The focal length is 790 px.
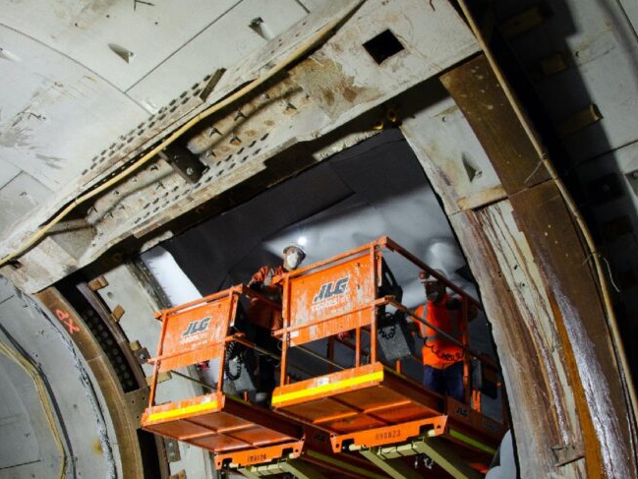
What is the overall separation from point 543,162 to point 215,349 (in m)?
3.24

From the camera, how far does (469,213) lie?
184 inches

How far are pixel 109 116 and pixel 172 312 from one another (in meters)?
1.76

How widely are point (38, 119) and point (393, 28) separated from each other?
316 centimetres

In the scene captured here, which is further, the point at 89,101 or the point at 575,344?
the point at 89,101

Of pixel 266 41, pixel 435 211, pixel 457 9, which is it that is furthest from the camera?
pixel 435 211

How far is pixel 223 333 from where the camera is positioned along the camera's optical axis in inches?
249

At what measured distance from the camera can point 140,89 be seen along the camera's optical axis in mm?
5720

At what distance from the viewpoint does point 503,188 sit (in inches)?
173

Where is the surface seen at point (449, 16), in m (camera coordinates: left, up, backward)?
(-0.67, 1.14, -4.08)

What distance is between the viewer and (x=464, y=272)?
7290 millimetres

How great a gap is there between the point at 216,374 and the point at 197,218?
1.79 m

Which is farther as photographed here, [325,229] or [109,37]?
[325,229]

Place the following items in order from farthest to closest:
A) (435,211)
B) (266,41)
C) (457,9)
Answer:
(435,211)
(266,41)
(457,9)

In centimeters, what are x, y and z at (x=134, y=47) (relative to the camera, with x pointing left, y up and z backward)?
(125, 129, -544)

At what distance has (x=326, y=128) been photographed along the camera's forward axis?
4957mm

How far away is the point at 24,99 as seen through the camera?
6022 mm

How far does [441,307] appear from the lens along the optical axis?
6.39 metres

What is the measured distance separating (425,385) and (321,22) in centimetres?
315

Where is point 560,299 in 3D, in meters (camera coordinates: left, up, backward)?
(-1.32, -0.33, -4.27)

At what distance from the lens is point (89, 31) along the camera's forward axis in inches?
214

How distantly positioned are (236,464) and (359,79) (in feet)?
12.4
